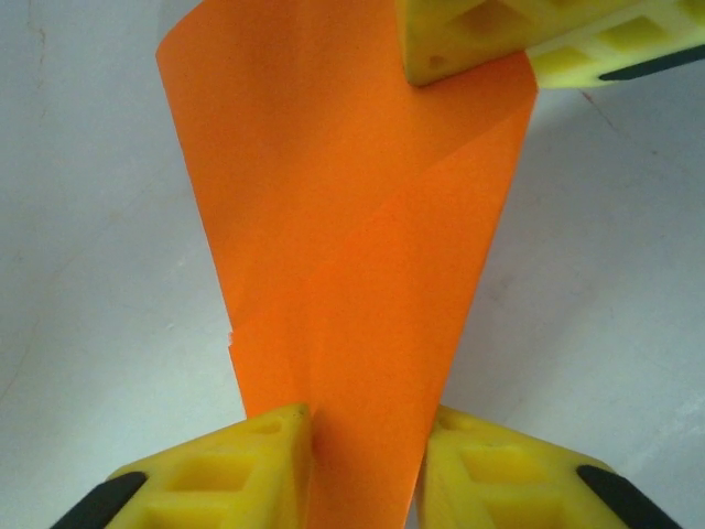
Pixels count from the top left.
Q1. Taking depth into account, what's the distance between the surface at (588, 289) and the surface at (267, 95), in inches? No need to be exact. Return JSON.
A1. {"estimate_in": 4}

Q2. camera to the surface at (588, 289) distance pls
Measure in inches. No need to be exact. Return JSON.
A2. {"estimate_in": 5}

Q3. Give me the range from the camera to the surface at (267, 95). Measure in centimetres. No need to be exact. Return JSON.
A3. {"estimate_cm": 13}

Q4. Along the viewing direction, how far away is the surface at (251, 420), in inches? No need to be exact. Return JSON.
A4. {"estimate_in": 3}

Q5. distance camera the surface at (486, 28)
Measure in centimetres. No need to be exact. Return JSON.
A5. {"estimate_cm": 6}

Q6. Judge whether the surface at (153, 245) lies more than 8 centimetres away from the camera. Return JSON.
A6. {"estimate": true}

